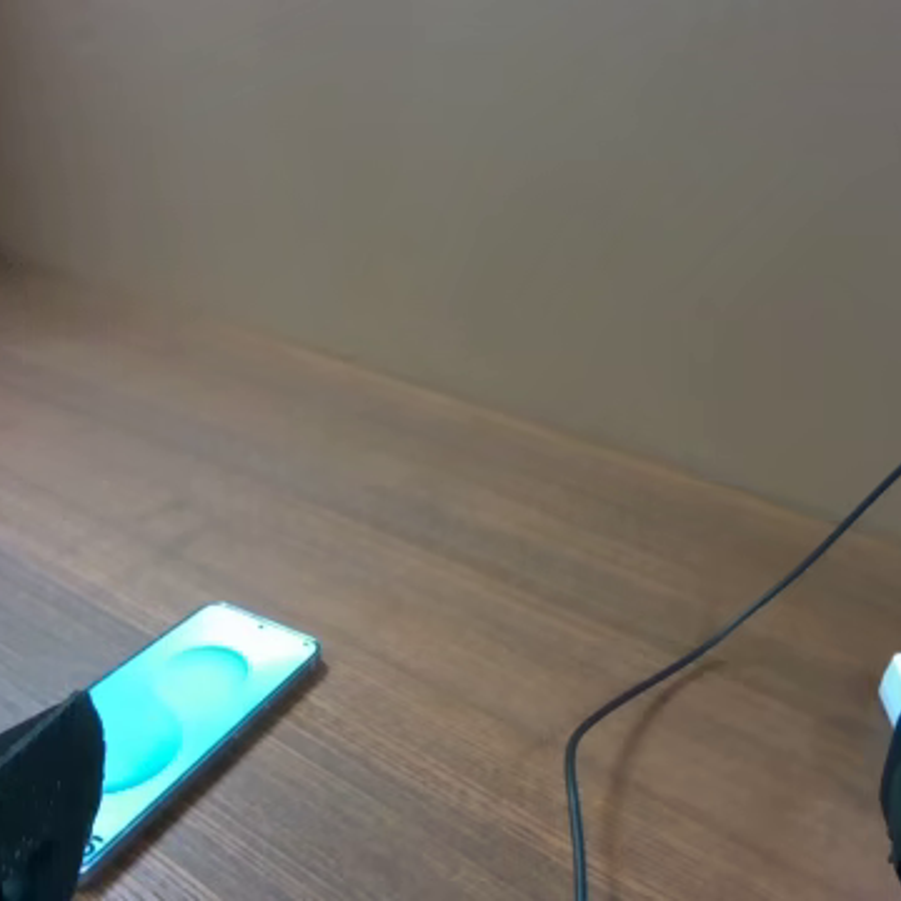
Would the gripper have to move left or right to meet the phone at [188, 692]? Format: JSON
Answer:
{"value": "left"}
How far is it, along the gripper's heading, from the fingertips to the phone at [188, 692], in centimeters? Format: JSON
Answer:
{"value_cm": 19.8}
